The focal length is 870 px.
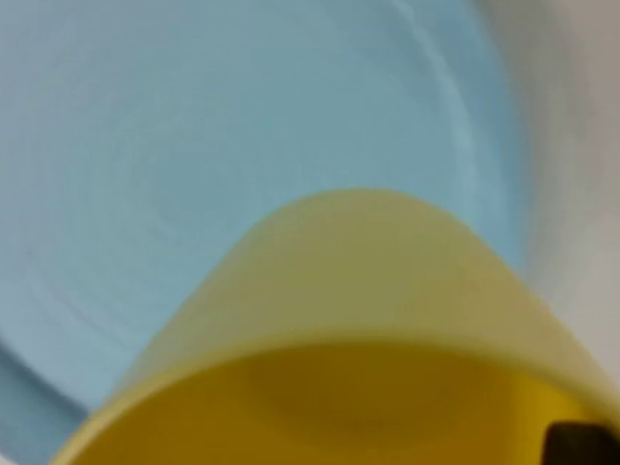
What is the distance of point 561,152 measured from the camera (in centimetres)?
27.1

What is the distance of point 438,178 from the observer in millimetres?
269

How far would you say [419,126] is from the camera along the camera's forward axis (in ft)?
0.875

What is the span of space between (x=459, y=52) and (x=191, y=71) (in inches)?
3.17

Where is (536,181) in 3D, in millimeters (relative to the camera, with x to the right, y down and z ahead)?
(69, -15, 272)

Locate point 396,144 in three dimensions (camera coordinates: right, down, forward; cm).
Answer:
(2.6, -2.7, 26.7)

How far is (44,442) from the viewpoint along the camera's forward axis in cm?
28.8

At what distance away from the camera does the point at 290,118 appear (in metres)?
0.268

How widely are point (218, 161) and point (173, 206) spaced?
0.067 ft

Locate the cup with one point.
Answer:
[317, 322]

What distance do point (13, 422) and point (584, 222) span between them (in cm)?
19.4

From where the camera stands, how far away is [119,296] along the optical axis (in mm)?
279

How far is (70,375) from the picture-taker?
285 mm

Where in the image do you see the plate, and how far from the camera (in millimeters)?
(174,103), 268 millimeters

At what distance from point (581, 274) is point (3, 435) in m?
0.194

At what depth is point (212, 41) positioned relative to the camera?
26.5 cm
